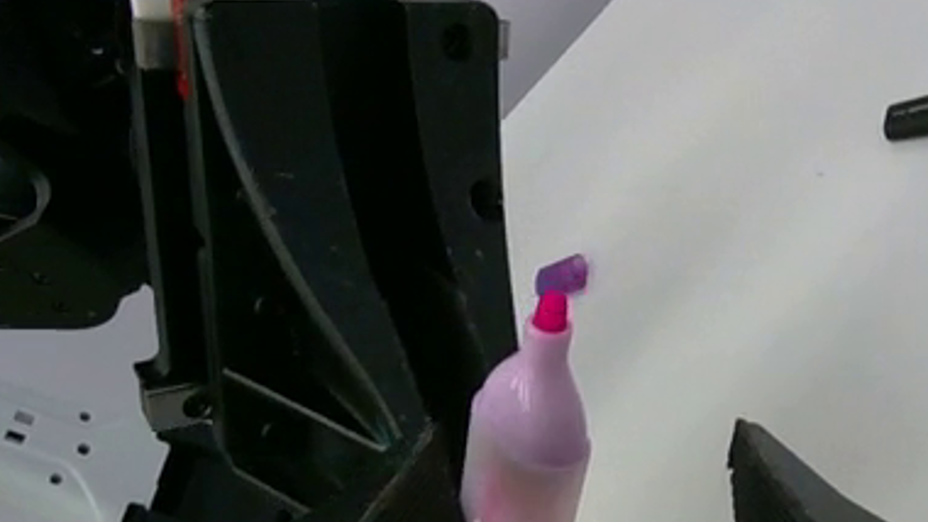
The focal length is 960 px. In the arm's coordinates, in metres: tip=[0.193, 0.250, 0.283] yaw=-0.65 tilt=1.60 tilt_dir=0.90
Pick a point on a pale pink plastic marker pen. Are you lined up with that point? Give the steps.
Pale pink plastic marker pen: pixel (531, 447)
Going straight down, the gripper lands at: (586, 450)
Gap right in the image ≈ -0.006 m
Gap up in the image ≈ -0.001 m
Image right, in the arm's axes = (cos(yaw), sin(yaw)) = (cos(-0.65), sin(-0.65)) = (0.796, -0.605)
Image up, in the arm's axes = (-sin(yaw), cos(yaw)) = (0.605, 0.796)
Move = gap right * image right + gap up * image up = -0.006 * (0.796, -0.605) + (-0.001) * (0.605, 0.796) = (-0.005, 0.003) m
Target = tip + move = (0.193, 0.250) + (-0.005, 0.003) = (0.188, 0.253) m
Distance to move = sqrt((-0.005)^2 + 0.003^2) = 0.006 m
Lined up (within 0.02 m)? 0.006 < 0.02, so yes
